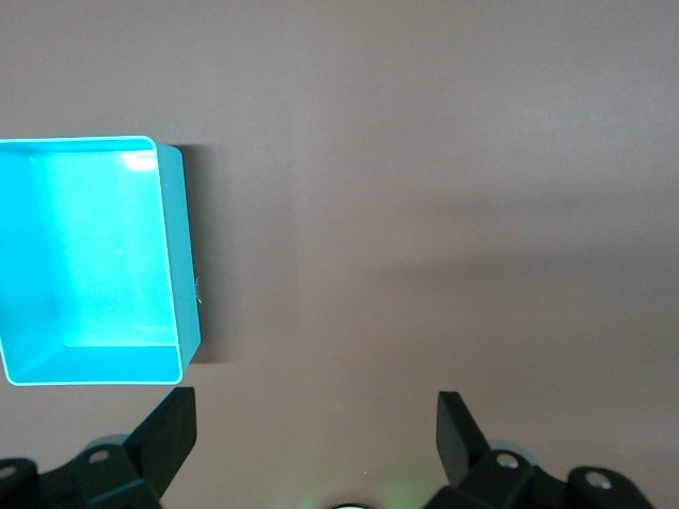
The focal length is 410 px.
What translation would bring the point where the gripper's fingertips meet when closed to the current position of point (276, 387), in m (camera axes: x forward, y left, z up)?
(0.500, 0.097, -0.146)

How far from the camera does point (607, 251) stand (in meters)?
0.61

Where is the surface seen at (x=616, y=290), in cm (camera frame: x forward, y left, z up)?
(61.9, -41.6, -4.7)

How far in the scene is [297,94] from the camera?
564 millimetres

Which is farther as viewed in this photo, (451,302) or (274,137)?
(451,302)

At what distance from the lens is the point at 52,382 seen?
0.57 meters

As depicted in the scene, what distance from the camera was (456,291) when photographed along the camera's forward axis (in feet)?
2.04

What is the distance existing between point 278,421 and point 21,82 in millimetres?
625

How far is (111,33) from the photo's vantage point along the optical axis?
55.0cm

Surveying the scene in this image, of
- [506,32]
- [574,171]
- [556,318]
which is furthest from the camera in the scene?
[556,318]

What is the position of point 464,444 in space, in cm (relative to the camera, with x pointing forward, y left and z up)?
(11.6, -3.4, -5.3)

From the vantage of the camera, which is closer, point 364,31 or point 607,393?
point 364,31

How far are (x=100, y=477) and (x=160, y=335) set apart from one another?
0.60m

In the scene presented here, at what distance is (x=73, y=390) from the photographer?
0.67 meters

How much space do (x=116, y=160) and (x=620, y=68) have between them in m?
0.71

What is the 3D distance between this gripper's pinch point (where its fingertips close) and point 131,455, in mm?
70

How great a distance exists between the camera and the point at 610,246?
1.981ft

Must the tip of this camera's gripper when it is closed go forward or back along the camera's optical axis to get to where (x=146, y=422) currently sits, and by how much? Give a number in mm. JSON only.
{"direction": "back", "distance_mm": 39}

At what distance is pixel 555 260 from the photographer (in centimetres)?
61.0

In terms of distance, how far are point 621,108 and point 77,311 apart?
2.808 ft

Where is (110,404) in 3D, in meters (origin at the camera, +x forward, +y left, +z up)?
(0.675, 0.384, -0.241)

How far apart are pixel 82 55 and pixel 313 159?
1.128 ft

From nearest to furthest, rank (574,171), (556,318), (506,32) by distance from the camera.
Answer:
1. (506,32)
2. (574,171)
3. (556,318)

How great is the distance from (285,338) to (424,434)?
281mm

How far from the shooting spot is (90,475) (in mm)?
100

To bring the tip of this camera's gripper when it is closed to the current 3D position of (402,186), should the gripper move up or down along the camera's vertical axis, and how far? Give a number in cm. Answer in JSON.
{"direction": "up", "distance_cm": 16.7}
